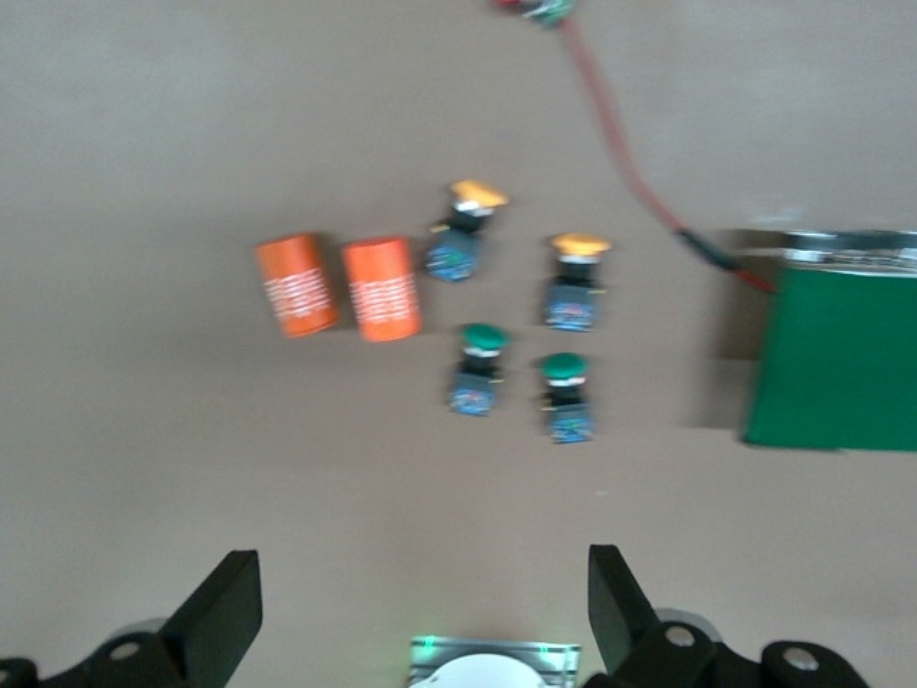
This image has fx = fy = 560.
Coming at the green-capped button seen at column 562, row 366 from the same side as the orange cylinder seen at column 383, row 294: is that the left or right in the camera image?
A: right
B: left
B
Would the claim 'the orange cylinder seen at column 383, row 294 sits to the left of the green-capped button seen at column 562, row 366 from the camera's view' be a mistake?
A: yes
B: no
B
